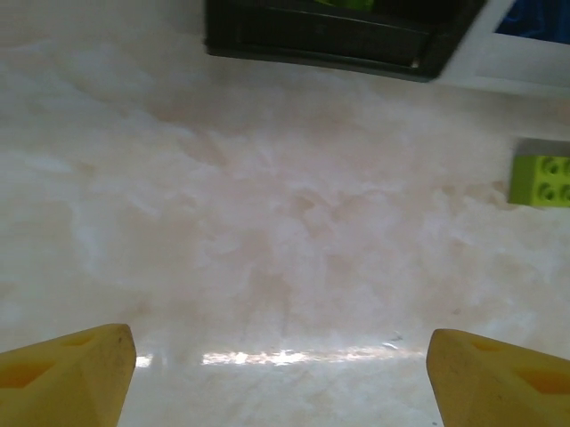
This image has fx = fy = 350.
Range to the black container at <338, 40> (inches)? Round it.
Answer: Roughly 6 in from the viewpoint.
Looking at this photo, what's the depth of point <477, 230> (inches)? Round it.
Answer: The camera is 9 in from point <477, 230>.
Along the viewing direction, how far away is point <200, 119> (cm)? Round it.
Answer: That's 19 cm.
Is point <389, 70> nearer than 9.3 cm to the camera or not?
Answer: No.
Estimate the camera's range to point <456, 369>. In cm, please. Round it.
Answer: Roughly 8 cm from the viewpoint.
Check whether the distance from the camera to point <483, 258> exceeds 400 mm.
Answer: No.
